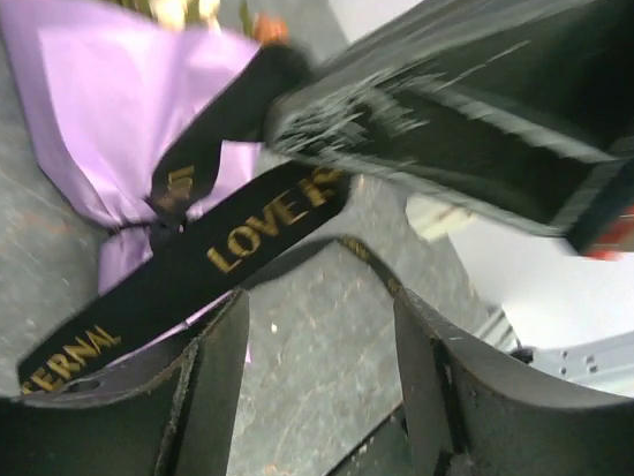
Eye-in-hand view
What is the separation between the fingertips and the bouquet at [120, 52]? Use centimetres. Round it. about 27cm
